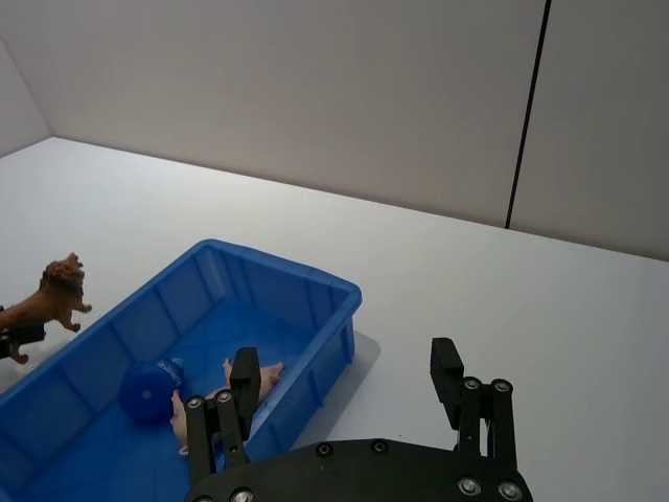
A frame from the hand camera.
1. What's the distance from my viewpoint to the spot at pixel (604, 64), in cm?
approximately 35.3 centimeters
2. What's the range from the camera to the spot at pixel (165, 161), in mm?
approximately 739 millimeters
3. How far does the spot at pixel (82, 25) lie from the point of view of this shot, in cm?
approximately 66.1 centimeters
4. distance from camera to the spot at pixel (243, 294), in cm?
approximately 41.4 centimeters
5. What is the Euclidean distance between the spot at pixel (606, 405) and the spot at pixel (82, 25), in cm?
approximately 85.5 centimeters
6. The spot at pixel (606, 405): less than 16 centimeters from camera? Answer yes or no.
no
